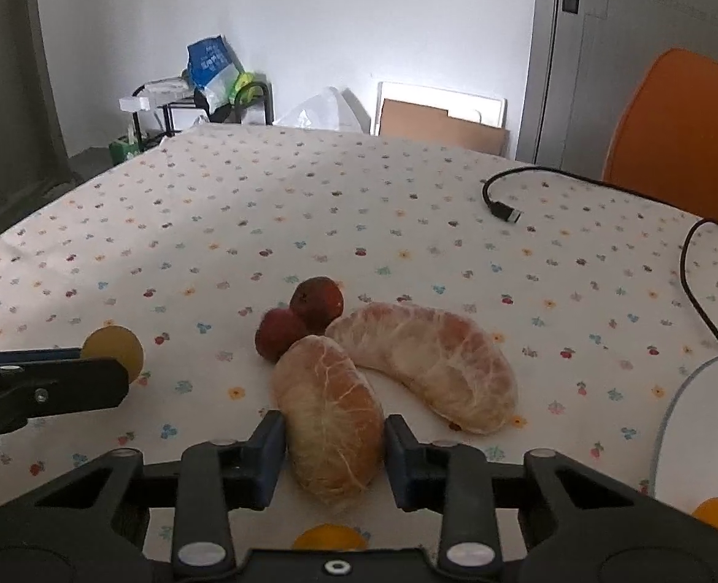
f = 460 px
**Question:** please estimate depth for point column 372, row 169
Tell me briefly.
**Answer:** Close to 0.372 metres.

**Question:** Estimate the true distance between point column 105, row 491 and point column 210, row 185. Tell me briefly.
**Answer:** Around 0.324 metres.

**Question:** Find the depth of point column 157, row 527. Tell me briefly.
**Answer:** 0.128 metres, roughly.

